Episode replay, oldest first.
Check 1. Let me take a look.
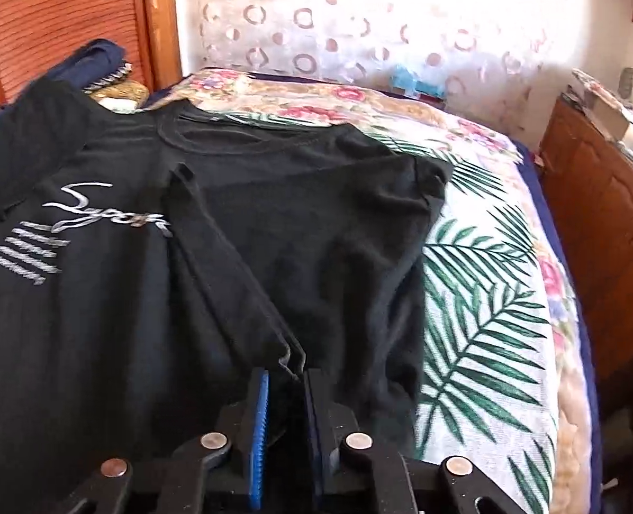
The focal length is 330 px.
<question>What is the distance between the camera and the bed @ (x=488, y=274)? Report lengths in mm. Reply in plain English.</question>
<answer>Its depth is about 220 millimeters.</answer>
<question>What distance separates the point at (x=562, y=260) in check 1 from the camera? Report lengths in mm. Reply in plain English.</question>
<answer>It's about 669 millimeters away.</answer>
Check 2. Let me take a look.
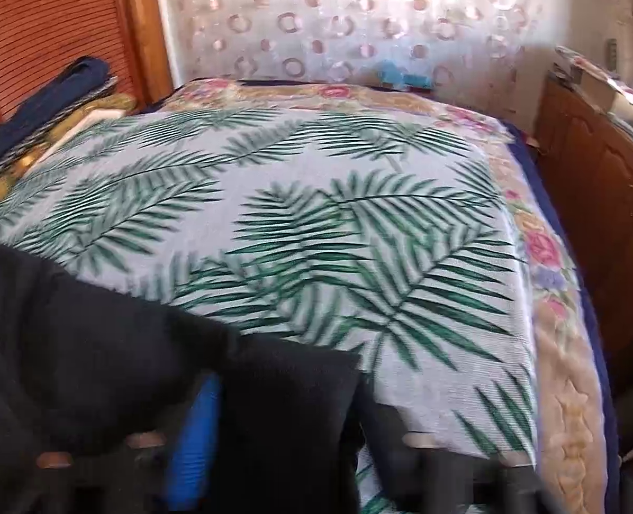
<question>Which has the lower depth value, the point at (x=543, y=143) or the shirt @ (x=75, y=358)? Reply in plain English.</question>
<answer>The shirt @ (x=75, y=358) is closer.</answer>
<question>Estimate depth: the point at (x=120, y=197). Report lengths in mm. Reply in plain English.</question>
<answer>Depth: 239 millimeters.</answer>
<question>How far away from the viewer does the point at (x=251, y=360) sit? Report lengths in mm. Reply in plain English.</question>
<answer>About 118 millimeters from the camera.</answer>
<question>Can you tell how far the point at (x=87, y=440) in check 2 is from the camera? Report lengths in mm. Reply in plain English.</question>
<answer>I'd estimate 95 millimeters.</answer>
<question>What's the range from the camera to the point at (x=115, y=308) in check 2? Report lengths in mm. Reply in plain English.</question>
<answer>About 141 millimeters.</answer>
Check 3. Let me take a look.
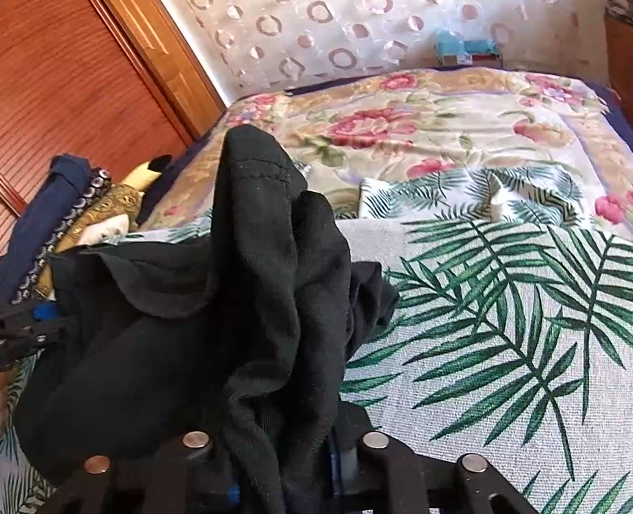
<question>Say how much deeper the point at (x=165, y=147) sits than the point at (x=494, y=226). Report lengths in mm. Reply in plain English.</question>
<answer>940 millimeters farther.</answer>
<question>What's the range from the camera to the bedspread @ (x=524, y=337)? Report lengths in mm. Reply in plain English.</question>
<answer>It's about 154 millimeters away.</answer>
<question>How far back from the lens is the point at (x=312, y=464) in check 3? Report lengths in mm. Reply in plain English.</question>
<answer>79 millimeters.</answer>
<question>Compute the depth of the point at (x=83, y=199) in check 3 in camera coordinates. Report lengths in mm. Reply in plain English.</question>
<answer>Approximately 394 millimeters.</answer>
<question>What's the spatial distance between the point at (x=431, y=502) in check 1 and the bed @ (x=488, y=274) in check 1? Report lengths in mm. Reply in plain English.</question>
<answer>Looks like 192 millimeters.</answer>
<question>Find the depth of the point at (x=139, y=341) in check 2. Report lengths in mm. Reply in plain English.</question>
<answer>I'd estimate 127 millimeters.</answer>
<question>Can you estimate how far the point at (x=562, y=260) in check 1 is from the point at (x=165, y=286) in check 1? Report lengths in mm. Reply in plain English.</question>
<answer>Just about 855 millimeters.</answer>
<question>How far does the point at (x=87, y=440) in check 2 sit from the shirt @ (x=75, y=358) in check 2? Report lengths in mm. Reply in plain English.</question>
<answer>Just about 40 millimeters.</answer>
